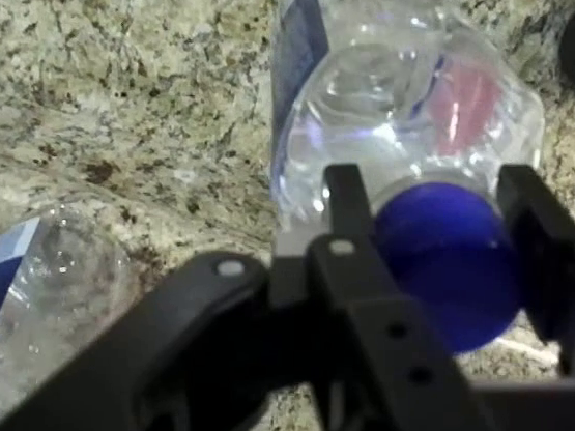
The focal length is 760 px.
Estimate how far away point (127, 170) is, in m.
0.428
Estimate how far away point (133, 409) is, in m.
0.089
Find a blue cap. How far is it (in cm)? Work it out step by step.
Position in the image: (443, 245)
Edge pixels: (410, 189), (499, 333)
Size in the image = √((499 − 410)² + (333 − 189)²) = 169 px
Real size ≈ 3.3 cm
Distance = focal length × real size / size in the image = 760 × 3.3 / 169 = 14.8 cm
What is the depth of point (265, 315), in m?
0.117
